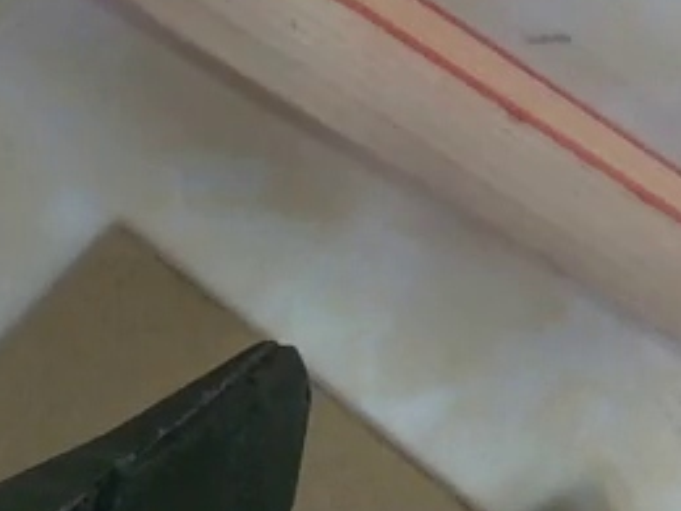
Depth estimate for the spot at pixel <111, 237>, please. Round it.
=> 18 cm
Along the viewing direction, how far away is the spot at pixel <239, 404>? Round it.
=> 13 cm
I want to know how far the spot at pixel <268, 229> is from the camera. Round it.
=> 18 cm
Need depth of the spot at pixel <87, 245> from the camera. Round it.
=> 18 cm
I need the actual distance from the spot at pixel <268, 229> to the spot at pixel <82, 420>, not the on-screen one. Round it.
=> 4 cm
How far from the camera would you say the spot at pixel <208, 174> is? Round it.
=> 18 cm
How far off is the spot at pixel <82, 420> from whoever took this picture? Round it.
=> 19 cm
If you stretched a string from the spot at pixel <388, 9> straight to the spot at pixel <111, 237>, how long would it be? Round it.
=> 5 cm
